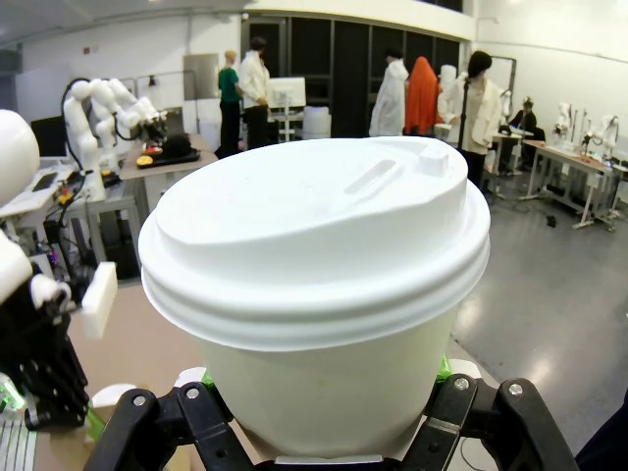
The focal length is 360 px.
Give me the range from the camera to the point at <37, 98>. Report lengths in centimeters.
427.9
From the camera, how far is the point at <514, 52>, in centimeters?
565.4
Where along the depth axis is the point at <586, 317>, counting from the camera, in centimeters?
212.6
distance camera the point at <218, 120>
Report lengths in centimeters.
612.6
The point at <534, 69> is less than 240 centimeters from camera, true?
No
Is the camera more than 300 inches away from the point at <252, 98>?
No
